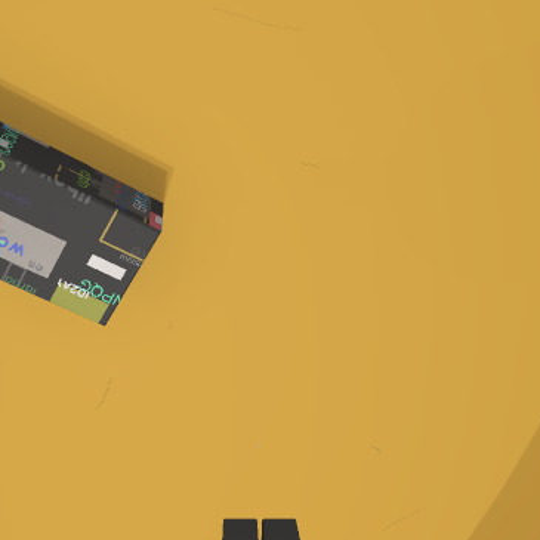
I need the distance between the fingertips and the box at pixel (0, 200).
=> 169 mm.
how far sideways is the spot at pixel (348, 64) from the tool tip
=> 40 mm to the right.
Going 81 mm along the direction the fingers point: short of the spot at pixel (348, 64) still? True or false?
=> True.
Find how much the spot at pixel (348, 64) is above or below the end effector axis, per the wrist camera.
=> 55 mm up.
